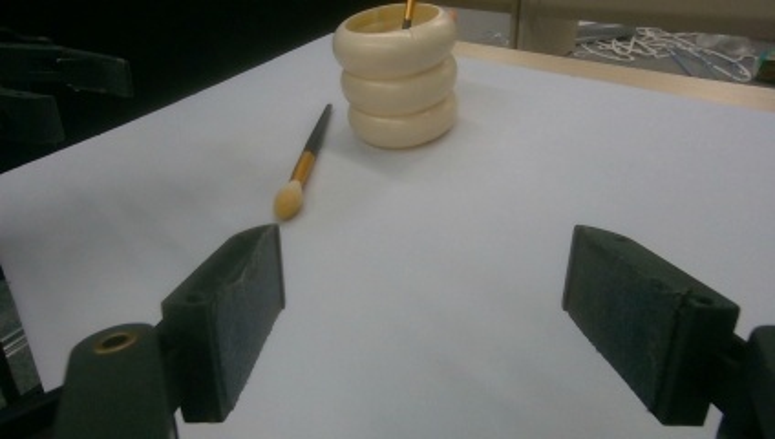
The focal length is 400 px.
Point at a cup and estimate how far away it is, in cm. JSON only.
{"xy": [397, 61], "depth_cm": 29.5}
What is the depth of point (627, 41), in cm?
191.1
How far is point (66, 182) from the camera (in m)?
0.38
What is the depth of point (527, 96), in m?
0.40
